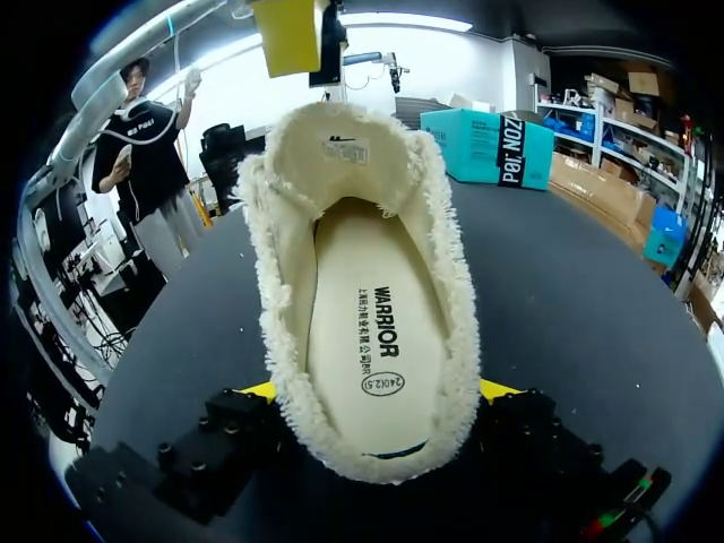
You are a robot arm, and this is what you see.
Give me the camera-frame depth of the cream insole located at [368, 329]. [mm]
Around 110 mm.
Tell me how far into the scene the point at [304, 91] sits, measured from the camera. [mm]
Estimated at 2152 mm.
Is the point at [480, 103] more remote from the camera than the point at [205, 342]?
yes
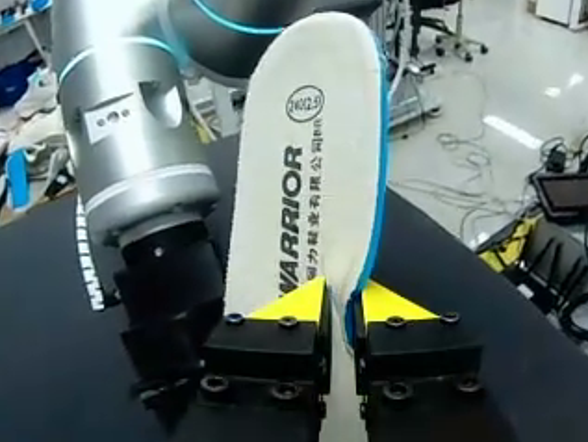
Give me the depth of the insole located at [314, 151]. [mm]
Around 123 mm.
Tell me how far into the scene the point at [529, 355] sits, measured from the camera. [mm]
Estimated at 278 mm.
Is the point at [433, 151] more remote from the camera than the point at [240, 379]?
yes
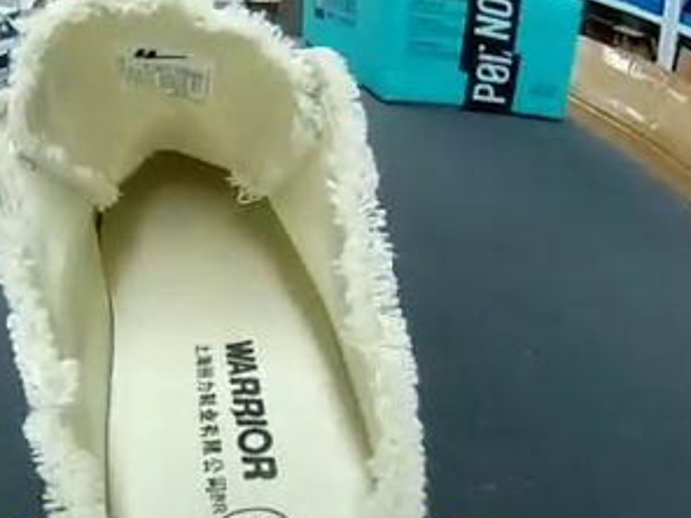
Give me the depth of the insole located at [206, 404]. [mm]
Around 113 mm.
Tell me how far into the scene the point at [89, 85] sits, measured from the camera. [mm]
Estimated at 109 mm.
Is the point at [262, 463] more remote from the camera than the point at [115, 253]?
no
